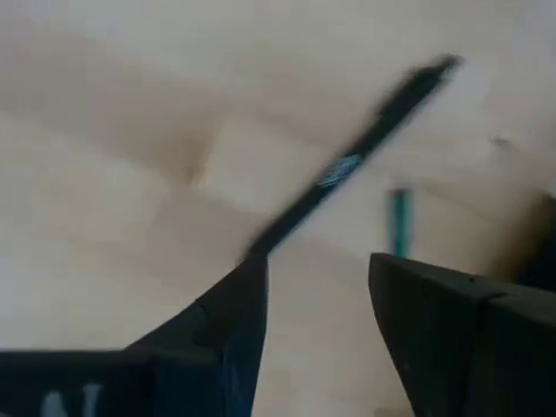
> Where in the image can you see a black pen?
349,161
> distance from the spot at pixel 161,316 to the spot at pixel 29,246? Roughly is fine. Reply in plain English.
Estimated: 8 cm.
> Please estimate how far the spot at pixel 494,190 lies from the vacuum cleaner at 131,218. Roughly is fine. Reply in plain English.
No vacuum cleaner in view, so I can't say.
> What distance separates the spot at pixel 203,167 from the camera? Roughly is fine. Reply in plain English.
Roughly 19 cm from the viewpoint.
